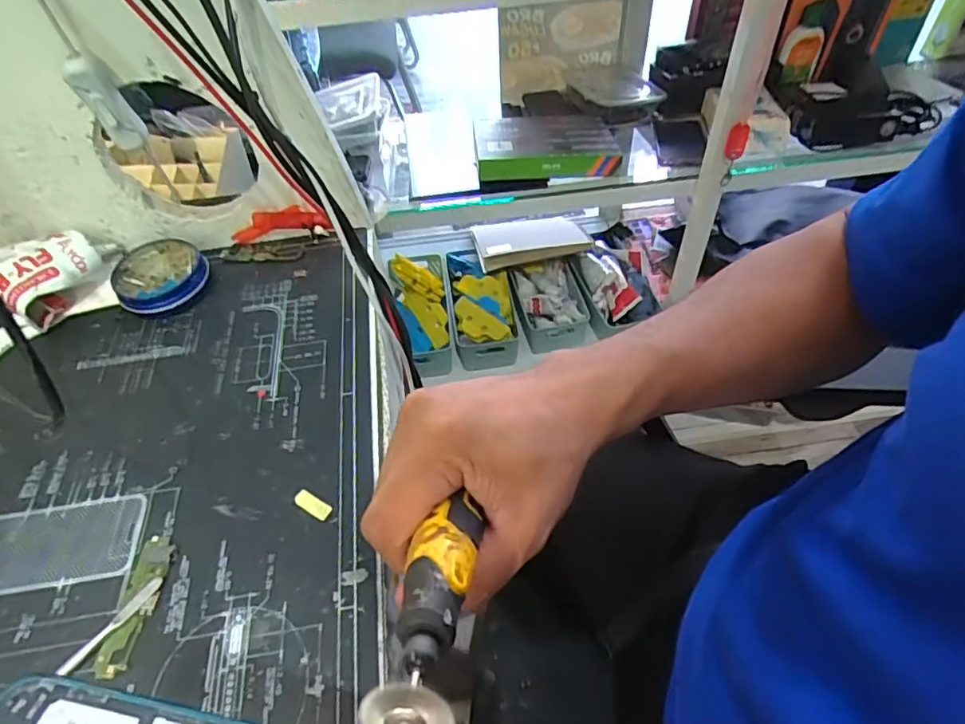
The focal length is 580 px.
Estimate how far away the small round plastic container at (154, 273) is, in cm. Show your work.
Opposite edges: (110, 278), (209, 278)
Real size: about 7.2 cm
Size in the image = 209 - 110 = 99 px
Distance = focal length * real size / size in the image = 580 * 7.2 / 99 = 42.2 cm
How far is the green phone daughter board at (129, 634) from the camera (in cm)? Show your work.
Opposite edges: (166, 537), (104, 680)
Real size: about 7.7 cm
Size in the image = sqrt((166 - 104)^2 + (680 - 537)^2) = 156 px
Distance = focal length * real size / size in the image = 580 * 7.7 / 156 = 28.6 cm
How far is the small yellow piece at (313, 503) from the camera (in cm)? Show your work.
Opposite edges: (296, 494), (329, 516)
Real size: about 2.2 cm
Size in the image = sqrt((329 - 296)^2 + (516 - 494)^2) = 40 px
Distance = focal length * real size / size in the image = 580 * 2.2 / 40 = 31.9 cm
